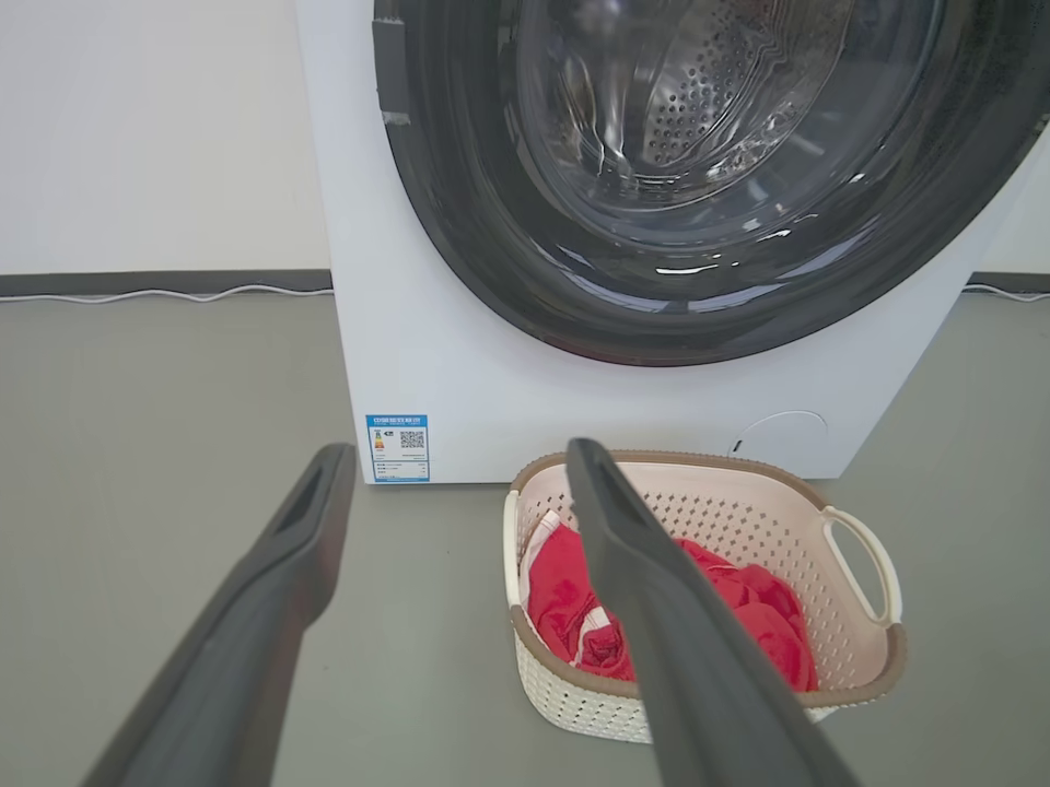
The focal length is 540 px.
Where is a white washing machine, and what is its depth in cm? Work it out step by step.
Position in the image: (672, 195)
Edge pixels: (330, 241), (990, 241)
Apparent size = 990 - 330 = 660 px
True size ≈ 57.9 cm
Depth = focal length * true size / apparent size = 540 * 57.9 / 660 = 47.4 cm
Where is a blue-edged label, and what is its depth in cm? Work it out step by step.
Position in the image: (399, 444)
Edge pixels: (371, 449), (428, 448)
Apparent size = sqrt((428 - 371)^2 + (449 - 448)^2) = 57 px
True size ≈ 6.2 cm
Depth = focal length * true size / apparent size = 540 * 6.2 / 57 = 58.7 cm
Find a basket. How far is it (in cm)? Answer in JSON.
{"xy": [730, 504], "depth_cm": 52.8}
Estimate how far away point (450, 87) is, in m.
0.355
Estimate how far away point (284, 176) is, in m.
0.848
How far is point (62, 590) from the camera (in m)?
0.518
